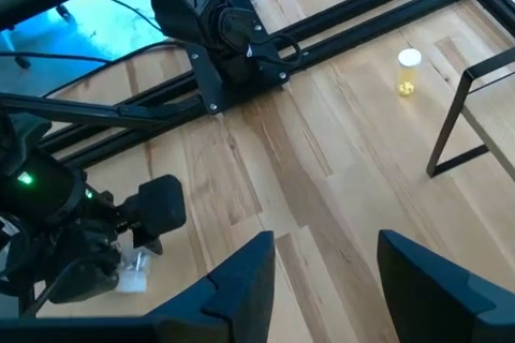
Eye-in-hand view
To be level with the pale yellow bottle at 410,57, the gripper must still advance 35.1 cm.
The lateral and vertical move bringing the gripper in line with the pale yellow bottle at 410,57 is 12.4 cm right and 5.3 cm up.
